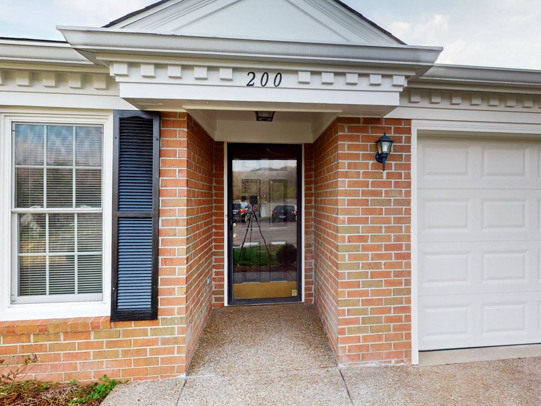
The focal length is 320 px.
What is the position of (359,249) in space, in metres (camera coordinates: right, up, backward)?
(0.88, -0.44, -2.97)

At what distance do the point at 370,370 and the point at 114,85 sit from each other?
11.2 ft

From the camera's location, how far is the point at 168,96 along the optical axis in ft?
8.65

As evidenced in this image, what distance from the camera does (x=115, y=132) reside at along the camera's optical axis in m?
3.06

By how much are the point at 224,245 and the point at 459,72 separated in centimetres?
359

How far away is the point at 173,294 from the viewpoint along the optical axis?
3116 millimetres

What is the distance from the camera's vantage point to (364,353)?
2.99 metres

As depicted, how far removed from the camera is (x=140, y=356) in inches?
123

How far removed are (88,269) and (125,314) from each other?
559 millimetres

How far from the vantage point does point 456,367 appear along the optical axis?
2.83 m

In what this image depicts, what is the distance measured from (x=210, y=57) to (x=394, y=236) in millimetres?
2209

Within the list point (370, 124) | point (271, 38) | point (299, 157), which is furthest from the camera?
point (299, 157)

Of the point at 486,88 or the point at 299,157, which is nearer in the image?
the point at 486,88

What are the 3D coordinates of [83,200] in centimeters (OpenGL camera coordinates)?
(-162, 3, -325)

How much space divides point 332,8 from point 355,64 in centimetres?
66

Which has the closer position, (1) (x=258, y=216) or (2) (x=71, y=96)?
(2) (x=71, y=96)

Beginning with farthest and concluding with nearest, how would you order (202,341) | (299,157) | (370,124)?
1. (299,157)
2. (202,341)
3. (370,124)

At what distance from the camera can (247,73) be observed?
2.57 metres

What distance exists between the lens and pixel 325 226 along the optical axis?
361 cm

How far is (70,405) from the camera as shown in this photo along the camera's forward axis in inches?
111

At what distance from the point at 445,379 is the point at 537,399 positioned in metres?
0.68

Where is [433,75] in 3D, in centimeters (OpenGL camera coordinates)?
(150, 116, -269)
